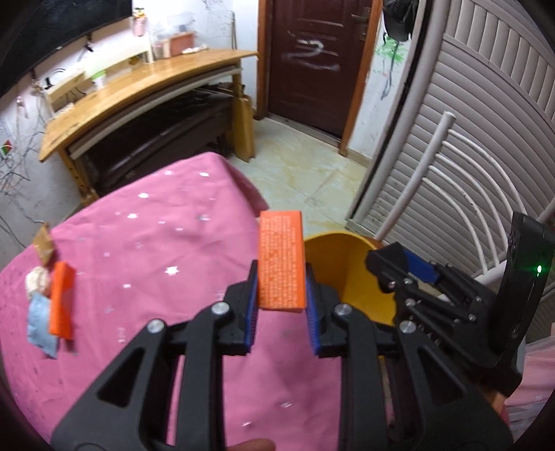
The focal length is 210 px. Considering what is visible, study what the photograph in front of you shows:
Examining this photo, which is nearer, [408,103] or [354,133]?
[408,103]

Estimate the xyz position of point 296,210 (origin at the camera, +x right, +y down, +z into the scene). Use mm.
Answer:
(90, -52, 1212)

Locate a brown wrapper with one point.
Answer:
(44, 243)

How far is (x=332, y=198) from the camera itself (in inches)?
50.32

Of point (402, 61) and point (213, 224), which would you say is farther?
point (402, 61)

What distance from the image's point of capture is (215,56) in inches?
32.28

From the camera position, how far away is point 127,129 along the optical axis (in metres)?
0.826

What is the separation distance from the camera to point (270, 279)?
4.01 inches

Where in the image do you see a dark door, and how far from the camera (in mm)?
(312, 62), 1251 mm

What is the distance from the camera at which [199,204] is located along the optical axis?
234 millimetres

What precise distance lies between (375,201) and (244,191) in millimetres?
711

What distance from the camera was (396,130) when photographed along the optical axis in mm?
630

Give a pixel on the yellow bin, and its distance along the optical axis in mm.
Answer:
(332, 263), 422 mm

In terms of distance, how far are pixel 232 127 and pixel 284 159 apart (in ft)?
1.414

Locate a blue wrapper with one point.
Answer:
(39,318)

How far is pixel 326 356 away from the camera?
6.6 centimetres

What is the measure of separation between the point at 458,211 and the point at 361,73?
3.630 feet

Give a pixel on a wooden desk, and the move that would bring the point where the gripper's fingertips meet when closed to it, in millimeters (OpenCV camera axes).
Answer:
(138,90), offset (-526, -510, 422)

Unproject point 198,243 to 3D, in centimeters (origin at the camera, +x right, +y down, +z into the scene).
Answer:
(-8.3, 2.5, 20.6)

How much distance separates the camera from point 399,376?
0.049 m

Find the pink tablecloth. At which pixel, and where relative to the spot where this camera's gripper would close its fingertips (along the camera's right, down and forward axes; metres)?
(156, 250), offset (-0.132, -0.002, 0.067)

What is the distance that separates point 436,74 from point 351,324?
74.0 cm

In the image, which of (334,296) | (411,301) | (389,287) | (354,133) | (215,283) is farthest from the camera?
(354,133)
